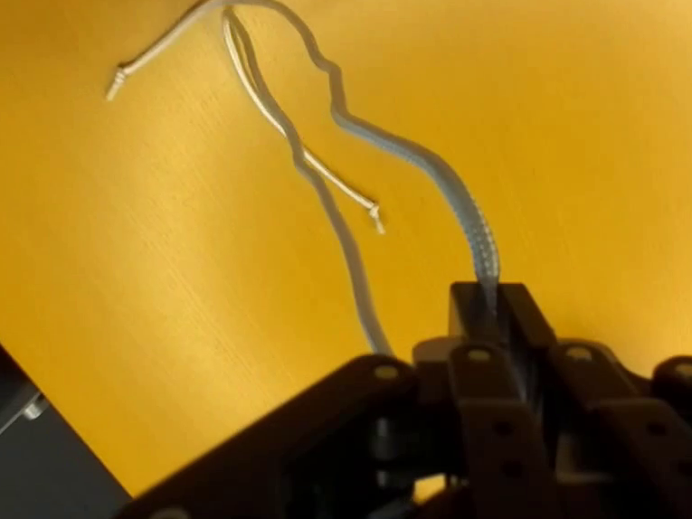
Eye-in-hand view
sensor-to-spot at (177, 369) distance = 0.695 m
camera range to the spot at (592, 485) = 0.096 m
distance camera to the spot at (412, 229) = 0.624 m
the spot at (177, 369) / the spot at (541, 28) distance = 0.480 m
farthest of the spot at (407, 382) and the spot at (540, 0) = the spot at (540, 0)
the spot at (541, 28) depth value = 0.541 m
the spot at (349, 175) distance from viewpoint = 0.595 m
